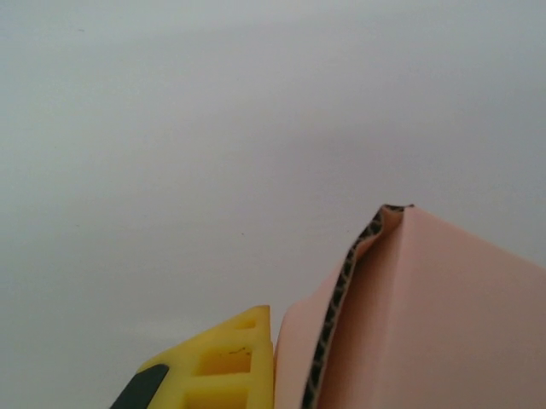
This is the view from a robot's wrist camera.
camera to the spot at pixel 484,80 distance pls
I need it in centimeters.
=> Roughly 23.4 cm from the viewpoint.
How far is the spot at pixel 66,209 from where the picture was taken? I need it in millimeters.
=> The depth is 215 mm.
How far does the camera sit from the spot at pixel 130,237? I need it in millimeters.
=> Maybe 206 mm.
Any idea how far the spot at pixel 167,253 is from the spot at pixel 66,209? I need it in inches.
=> The distance is about 3.0 in.
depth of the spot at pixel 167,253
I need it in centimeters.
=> It's about 20.1 cm away.
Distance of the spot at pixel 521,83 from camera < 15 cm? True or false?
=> false
